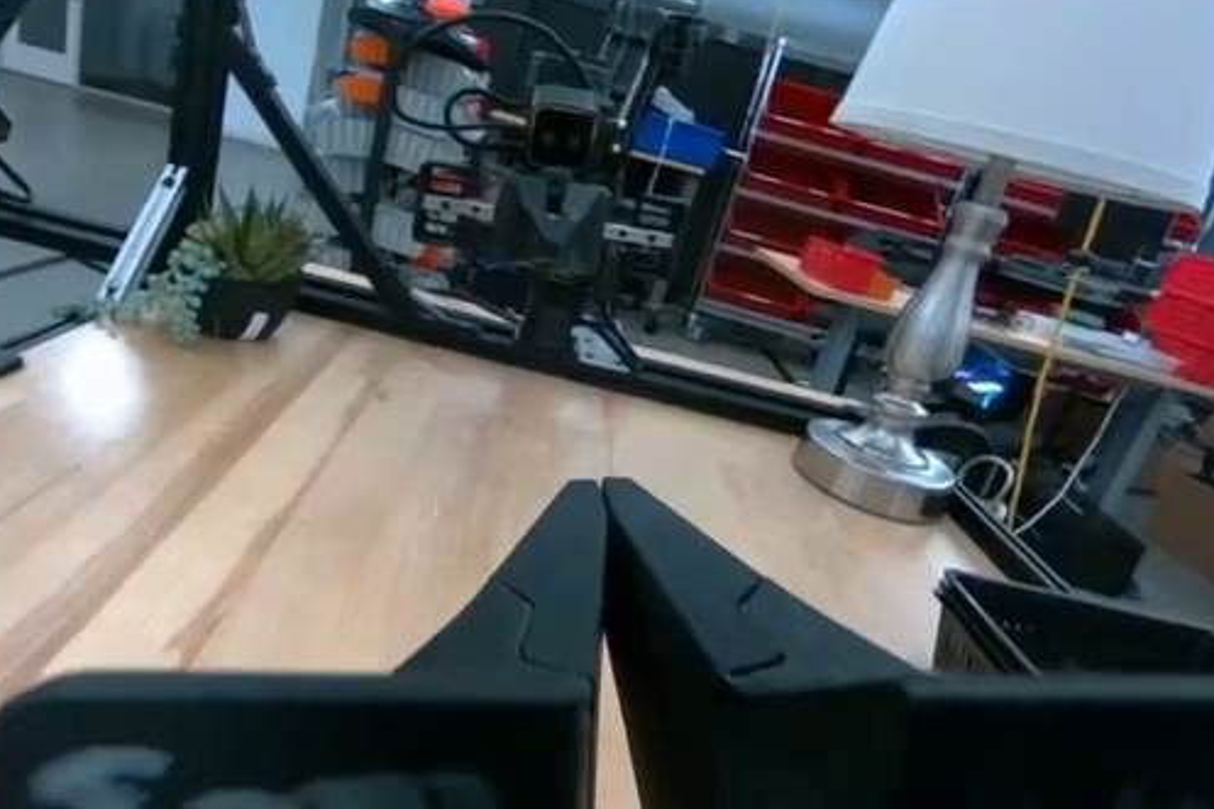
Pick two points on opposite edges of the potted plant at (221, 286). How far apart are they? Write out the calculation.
Real size ~ 13.6 cm
Edge pixels: (171, 333), (299, 215)
Size in pixels = sqrt((299 - 171)**2 + (333 - 215)**2) = 174 px
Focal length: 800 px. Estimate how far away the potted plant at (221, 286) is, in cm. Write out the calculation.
Depth = focal length * real size / size in pixels = 800 * 13.6 / 174 = 62.5 cm
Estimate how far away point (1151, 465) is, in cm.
308.6
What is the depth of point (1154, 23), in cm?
48.5
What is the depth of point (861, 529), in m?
0.594
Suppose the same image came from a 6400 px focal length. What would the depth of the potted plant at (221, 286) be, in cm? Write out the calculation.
Depth = focal length * real size / size in pixels = 6400 * 13.6 / 174 = 500.2 cm
